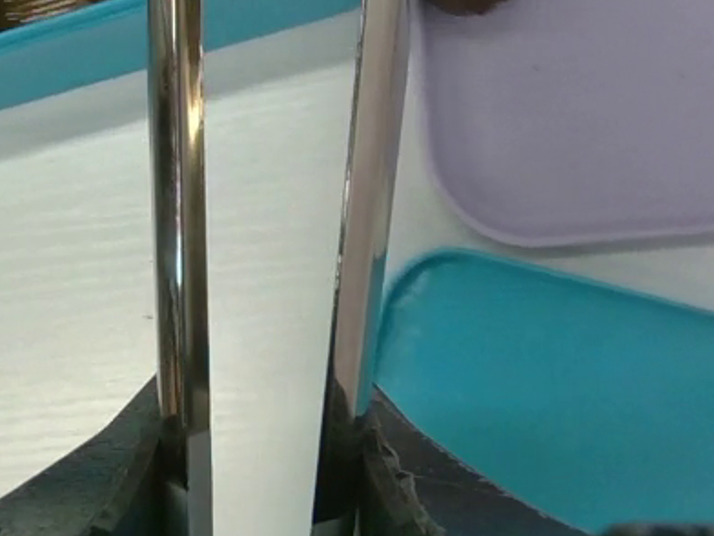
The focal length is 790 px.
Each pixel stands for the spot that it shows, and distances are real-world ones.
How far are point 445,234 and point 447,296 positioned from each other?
0.020m

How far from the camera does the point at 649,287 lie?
263mm

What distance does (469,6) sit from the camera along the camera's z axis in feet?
0.774

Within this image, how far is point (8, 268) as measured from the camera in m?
0.260

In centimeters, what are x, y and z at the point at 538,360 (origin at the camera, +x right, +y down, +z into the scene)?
(5.8, 3.0, 26.1)

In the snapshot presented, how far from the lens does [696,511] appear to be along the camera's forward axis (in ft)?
0.872

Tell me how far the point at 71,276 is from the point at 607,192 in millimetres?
178

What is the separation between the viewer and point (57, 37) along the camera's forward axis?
0.207m

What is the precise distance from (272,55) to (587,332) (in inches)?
5.33

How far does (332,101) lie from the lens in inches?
10.20

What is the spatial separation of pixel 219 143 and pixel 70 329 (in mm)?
82

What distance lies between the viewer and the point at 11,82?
0.761ft

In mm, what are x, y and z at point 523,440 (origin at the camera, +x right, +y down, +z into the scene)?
(54, 56, 263)

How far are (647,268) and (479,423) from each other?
0.073 metres

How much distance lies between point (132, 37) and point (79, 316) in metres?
0.096

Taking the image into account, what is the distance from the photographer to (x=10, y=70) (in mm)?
219

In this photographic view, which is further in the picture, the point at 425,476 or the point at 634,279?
the point at 634,279

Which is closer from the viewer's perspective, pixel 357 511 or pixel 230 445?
pixel 357 511

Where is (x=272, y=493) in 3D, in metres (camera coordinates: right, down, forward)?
(-0.029, 0.077, 0.265)

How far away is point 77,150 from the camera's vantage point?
0.846 feet
